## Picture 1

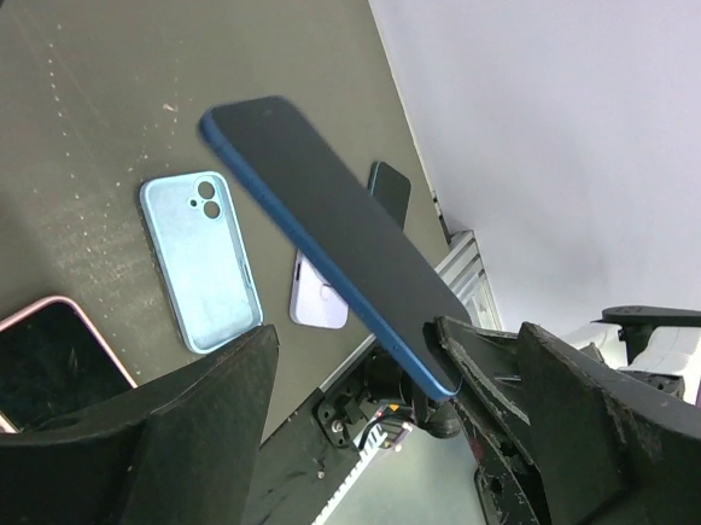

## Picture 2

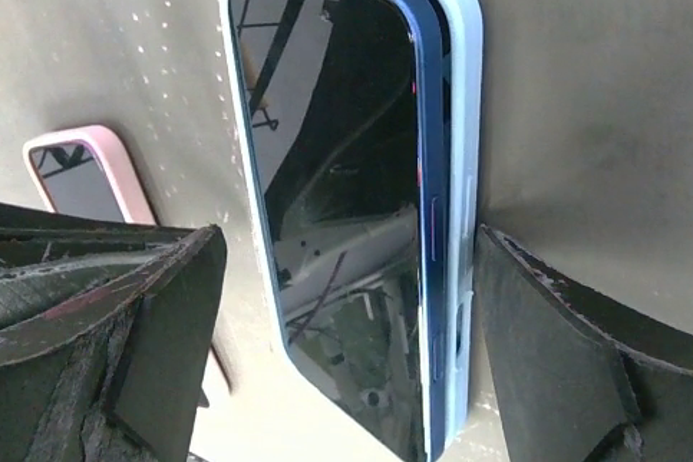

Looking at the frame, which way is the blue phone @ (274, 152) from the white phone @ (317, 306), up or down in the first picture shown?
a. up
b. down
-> a.
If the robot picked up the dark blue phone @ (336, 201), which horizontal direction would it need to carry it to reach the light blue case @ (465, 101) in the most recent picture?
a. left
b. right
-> b.
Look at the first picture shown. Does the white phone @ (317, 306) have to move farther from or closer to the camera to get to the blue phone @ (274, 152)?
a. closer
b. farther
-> a.
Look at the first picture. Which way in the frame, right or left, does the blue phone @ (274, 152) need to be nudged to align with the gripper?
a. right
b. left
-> a.
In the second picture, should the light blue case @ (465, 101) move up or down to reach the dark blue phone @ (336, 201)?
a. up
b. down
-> b.
